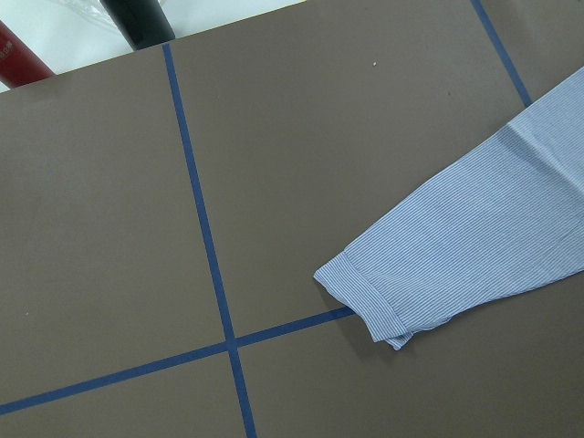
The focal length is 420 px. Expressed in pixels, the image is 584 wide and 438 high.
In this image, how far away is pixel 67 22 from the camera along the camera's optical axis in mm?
699

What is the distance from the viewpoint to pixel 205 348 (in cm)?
45.0

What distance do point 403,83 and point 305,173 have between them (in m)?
0.166

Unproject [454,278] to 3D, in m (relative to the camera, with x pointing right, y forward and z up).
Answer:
(0.169, 0.443, -0.060)

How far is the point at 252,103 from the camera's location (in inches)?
20.74

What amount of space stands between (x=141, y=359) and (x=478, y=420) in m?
0.345

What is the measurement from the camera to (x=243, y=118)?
0.522 meters

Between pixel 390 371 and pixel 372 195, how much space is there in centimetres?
18.8

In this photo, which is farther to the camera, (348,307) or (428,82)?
(428,82)

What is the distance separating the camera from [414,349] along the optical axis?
0.431 meters

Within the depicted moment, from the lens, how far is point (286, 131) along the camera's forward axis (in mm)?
512

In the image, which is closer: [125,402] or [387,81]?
[125,402]

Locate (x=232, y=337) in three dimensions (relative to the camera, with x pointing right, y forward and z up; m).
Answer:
(-0.064, 0.450, -0.123)

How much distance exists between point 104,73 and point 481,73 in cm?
47.8

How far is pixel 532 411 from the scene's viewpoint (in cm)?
40.5

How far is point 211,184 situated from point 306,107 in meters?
0.149

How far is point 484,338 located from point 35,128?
1.930 ft

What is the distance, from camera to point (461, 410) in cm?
41.1

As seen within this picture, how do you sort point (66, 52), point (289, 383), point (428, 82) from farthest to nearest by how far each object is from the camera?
point (66, 52)
point (428, 82)
point (289, 383)

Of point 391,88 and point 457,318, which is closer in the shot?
point 457,318

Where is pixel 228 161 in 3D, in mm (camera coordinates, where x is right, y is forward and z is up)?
(-76, 508, 72)

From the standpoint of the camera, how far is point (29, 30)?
0.701m

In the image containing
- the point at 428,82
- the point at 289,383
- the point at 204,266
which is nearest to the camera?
the point at 289,383
